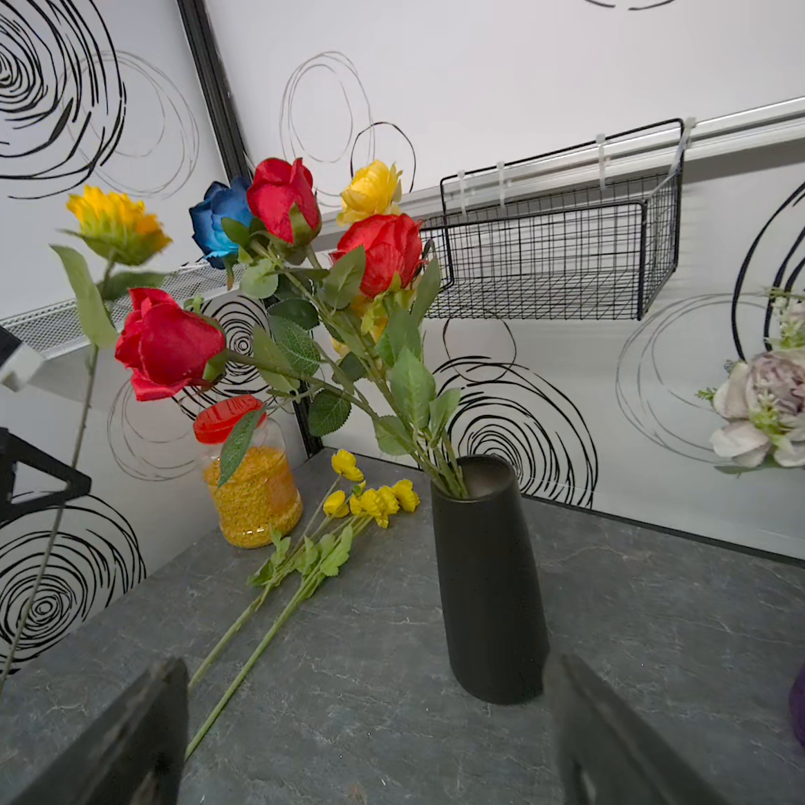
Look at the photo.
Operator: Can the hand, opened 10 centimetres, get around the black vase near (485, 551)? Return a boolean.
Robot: true
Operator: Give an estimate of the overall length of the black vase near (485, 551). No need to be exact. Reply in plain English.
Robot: Somewhere around 22 centimetres.
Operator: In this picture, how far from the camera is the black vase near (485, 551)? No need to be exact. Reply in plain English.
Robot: It's about 38 centimetres away.
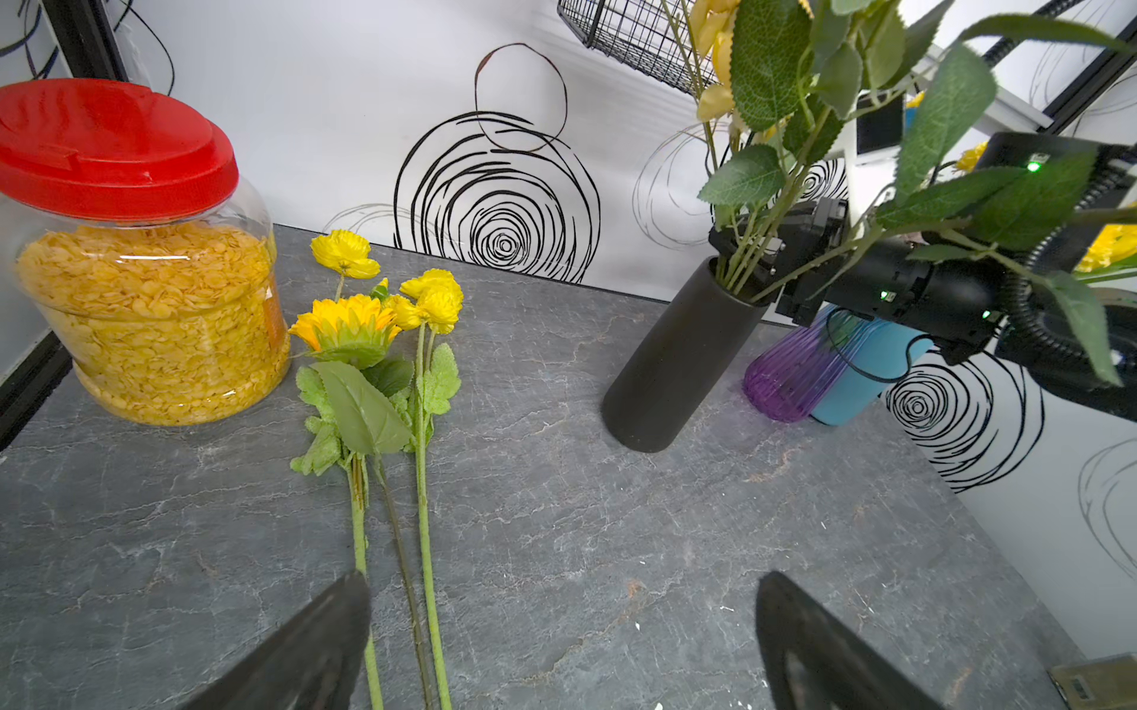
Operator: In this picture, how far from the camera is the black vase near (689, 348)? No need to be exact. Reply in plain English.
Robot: It's about 37 centimetres away.
